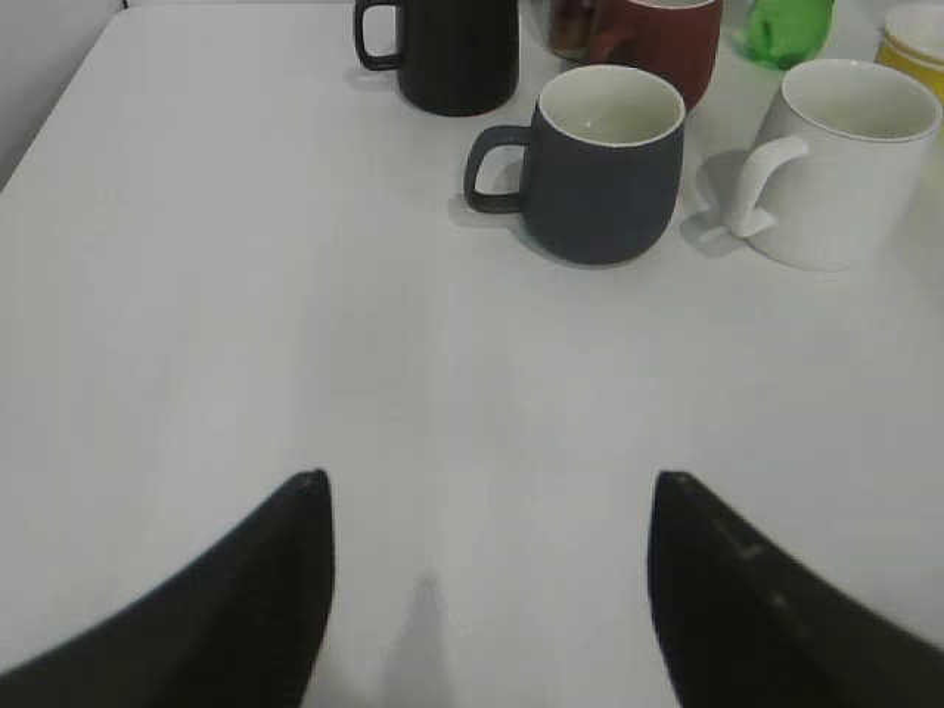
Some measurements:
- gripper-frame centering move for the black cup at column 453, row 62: 1.8 centimetres left; 6.4 centimetres up
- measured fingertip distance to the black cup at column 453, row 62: 43.0 centimetres
